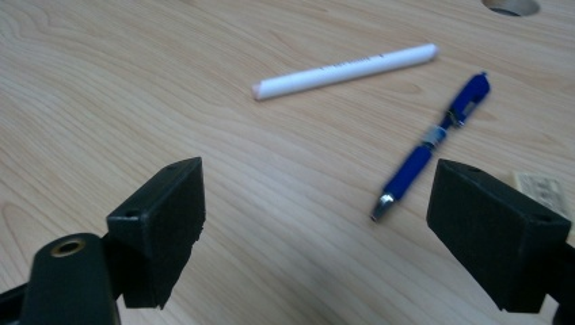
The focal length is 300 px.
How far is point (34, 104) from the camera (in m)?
0.217
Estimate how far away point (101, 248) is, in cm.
6.1
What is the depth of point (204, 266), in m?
0.144
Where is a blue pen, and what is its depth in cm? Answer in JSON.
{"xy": [473, 91], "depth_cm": 19.5}
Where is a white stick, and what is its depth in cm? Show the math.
Location: (308, 79)
Opposite edges: (252, 92), (438, 50)
Size in pixels = √((438 - 252)² + (92 - 50)²) = 191 px
Real size ≈ 14.4 cm
Distance from the camera = focal length × real size / size in pixels = 300 × 14.4 / 191 = 22.6 cm
